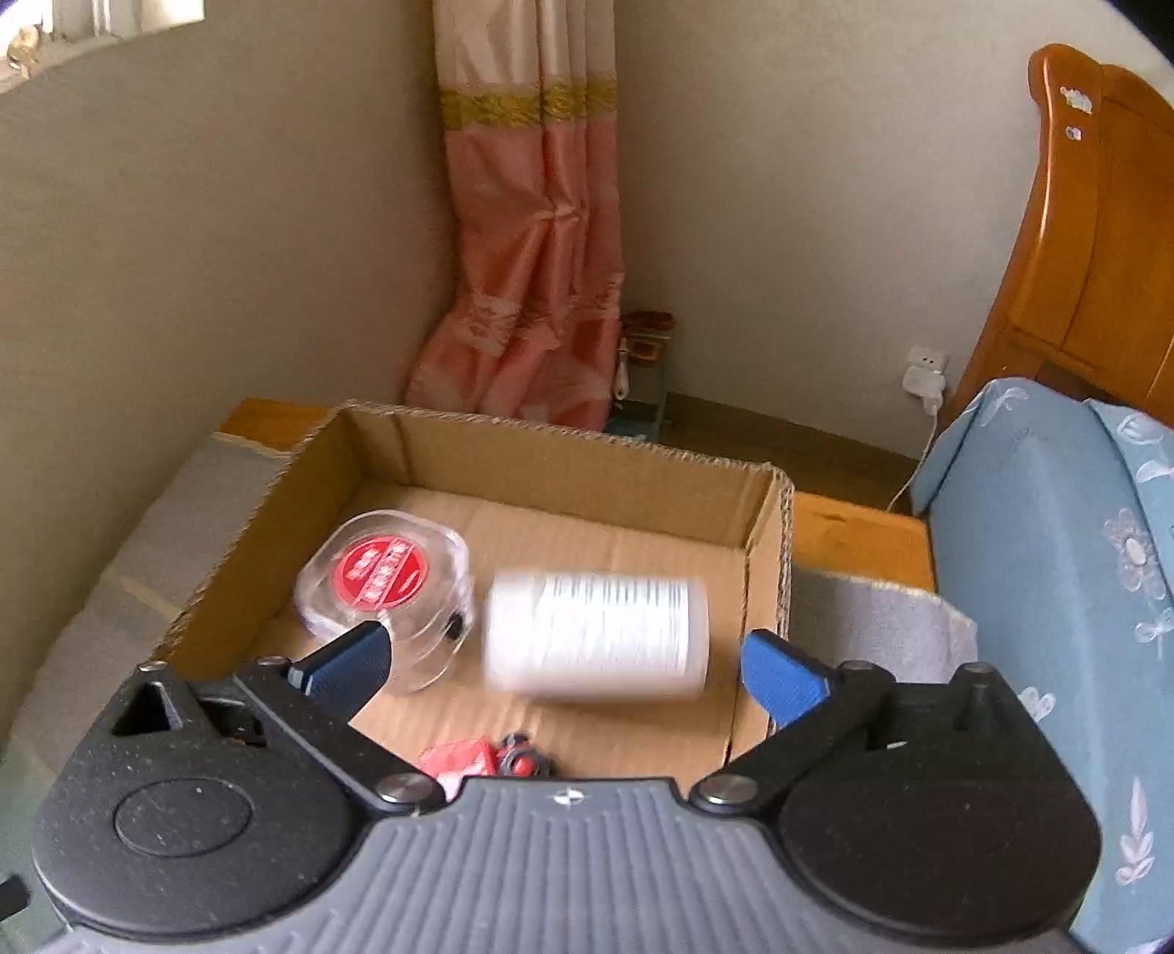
To reach the horizontal middle of the picture, the red round label must slide right.
direction to move the white cylindrical plastic bottle to reach the red round label, left or right: left
